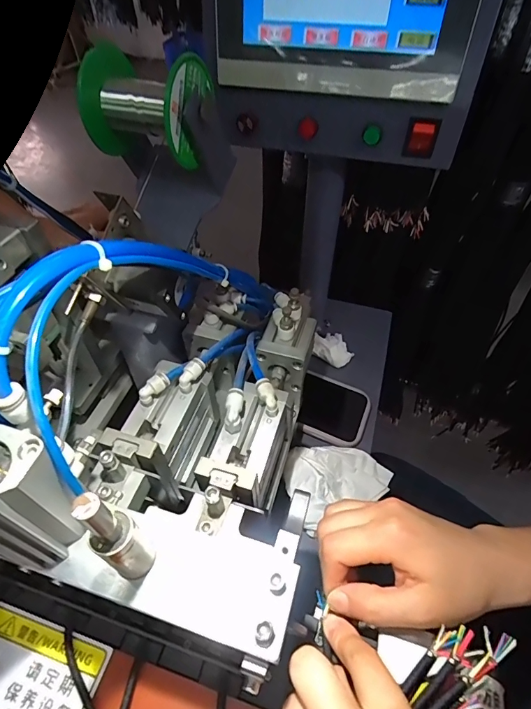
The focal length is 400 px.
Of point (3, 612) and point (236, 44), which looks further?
point (236, 44)

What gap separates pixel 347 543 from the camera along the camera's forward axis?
0.795 ft

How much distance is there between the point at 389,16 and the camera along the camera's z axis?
0.31 m

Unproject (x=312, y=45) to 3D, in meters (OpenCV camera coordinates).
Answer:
(0.038, -0.249, 0.327)

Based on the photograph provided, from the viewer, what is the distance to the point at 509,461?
87.9 cm

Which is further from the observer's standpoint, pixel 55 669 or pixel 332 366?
pixel 332 366

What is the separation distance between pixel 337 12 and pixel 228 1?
105 mm

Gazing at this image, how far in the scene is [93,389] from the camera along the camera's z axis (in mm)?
349

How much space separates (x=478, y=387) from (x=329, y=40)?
0.78 meters

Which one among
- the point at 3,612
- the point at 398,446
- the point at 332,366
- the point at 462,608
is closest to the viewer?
the point at 462,608

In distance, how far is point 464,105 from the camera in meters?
0.33

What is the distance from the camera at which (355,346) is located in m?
0.55

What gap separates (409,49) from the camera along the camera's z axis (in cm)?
30.8

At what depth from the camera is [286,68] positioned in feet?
1.14

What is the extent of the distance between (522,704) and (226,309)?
0.38 metres

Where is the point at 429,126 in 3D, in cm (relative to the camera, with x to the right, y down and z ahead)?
(13.6, -18.9, 33.5)

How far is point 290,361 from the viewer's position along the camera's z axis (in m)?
0.36

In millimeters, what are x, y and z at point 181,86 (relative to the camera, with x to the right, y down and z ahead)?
(-55, -175, 265)

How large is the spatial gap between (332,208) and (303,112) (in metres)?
0.12

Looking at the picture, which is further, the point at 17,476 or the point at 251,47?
the point at 251,47

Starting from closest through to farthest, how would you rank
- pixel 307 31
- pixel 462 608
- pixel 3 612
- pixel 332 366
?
pixel 462 608
pixel 3 612
pixel 307 31
pixel 332 366

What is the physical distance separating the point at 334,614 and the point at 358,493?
0.636ft

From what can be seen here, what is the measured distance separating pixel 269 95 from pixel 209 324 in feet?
0.69
